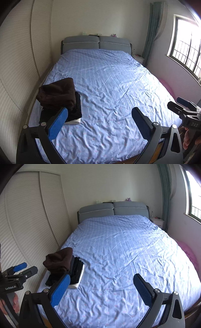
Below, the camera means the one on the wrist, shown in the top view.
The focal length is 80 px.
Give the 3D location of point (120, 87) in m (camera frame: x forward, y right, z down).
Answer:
(0.815, 0.226, 0.017)

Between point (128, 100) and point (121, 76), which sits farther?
point (121, 76)

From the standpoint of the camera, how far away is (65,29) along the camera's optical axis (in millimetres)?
1548

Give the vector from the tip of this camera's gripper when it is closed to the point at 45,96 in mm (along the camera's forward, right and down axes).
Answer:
(261, -335, 34)

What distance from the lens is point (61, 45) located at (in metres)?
1.620

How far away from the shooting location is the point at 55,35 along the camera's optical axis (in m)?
1.570

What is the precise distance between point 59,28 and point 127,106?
92.07 inches

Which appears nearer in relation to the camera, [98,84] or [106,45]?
[98,84]

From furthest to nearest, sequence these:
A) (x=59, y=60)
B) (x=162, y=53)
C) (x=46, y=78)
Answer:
1. (x=162, y=53)
2. (x=59, y=60)
3. (x=46, y=78)

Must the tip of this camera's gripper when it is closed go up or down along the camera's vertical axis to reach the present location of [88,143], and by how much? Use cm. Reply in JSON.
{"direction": "down", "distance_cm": 33.5}

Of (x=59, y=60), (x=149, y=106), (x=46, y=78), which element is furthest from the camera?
(x=59, y=60)

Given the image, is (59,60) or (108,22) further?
(108,22)

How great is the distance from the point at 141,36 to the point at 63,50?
2.444 metres

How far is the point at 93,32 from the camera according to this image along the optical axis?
1.750m

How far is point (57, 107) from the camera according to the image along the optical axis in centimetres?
40.3

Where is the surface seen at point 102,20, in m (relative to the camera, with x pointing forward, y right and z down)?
(1.560, 0.085, -1.758)

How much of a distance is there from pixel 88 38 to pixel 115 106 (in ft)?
5.764

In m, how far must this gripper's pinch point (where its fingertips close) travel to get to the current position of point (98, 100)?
0.535

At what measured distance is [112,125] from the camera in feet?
1.637

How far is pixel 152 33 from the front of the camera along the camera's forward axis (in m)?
1.474

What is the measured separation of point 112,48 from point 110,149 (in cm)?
195.1

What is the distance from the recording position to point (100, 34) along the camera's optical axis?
1806 mm

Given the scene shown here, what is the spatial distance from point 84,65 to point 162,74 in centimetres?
201.8

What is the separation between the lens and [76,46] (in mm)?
1624

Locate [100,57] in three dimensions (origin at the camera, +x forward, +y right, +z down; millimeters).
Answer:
(1412, 16, -535)

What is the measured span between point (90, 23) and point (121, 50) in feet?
3.744

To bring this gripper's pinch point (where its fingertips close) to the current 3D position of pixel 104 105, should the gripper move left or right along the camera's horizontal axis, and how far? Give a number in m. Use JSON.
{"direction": "right", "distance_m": 0.039}
